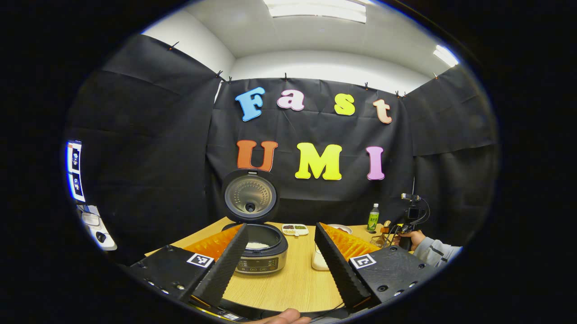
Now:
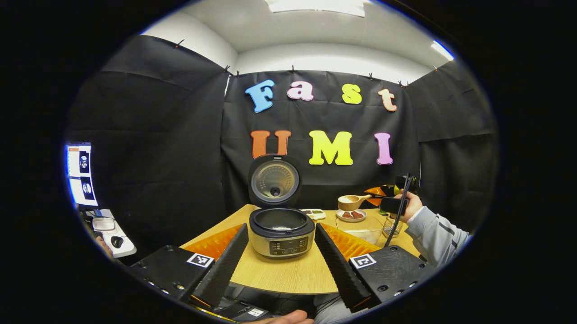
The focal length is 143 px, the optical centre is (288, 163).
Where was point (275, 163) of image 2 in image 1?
[250, 178]
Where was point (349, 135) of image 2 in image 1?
[339, 148]
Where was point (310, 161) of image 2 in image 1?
[296, 174]
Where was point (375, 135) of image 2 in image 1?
[367, 148]
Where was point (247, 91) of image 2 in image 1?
[237, 98]
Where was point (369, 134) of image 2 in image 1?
[361, 147]
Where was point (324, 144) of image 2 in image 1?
[312, 157]
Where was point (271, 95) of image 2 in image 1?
[261, 103]
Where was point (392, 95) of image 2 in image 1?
[387, 106]
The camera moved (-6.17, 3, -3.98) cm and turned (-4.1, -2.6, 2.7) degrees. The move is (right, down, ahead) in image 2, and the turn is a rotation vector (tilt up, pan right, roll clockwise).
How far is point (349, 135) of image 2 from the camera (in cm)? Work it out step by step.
Same point in image 1: (339, 148)
Lens distortion: too large to triangulate
Depth by eye ≈ 105.7 cm
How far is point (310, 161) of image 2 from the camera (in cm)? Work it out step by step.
Same point in image 1: (296, 174)
Lens distortion: small
Without the rotation = (296, 174) rotated by (4.1, 2.6, -2.7) degrees = (303, 163)
Parallax in x = 303 - 310 = -7 px, too small to triangulate
Depth by eye ≈ 107.1 cm
